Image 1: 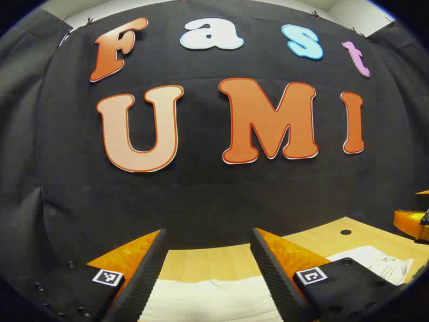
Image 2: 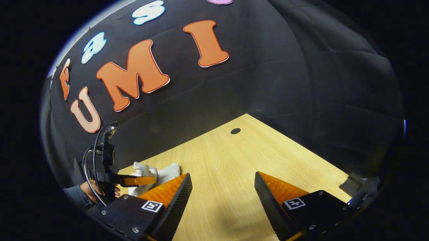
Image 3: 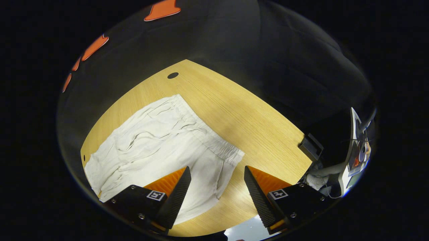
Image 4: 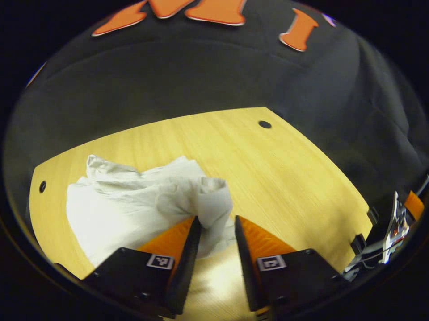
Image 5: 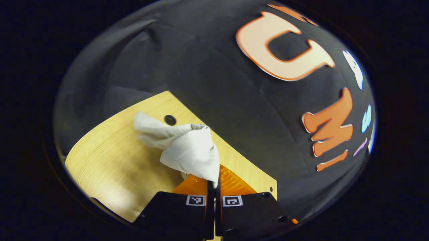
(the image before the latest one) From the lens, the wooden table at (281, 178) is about thirty-nine centimetres away.
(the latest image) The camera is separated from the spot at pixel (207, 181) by ten centimetres.
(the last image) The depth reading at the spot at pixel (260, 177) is sixty-four centimetres.
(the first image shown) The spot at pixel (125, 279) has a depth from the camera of six centimetres.
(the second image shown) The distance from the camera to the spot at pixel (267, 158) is thirty-seven centimetres.
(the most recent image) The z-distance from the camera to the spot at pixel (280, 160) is fifty-four centimetres.
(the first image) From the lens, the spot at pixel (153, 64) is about fifty centimetres away.
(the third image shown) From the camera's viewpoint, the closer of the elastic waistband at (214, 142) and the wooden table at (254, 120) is the elastic waistband.
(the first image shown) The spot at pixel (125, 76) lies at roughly fifty centimetres from the camera.
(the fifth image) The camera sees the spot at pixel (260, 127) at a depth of forty-five centimetres.
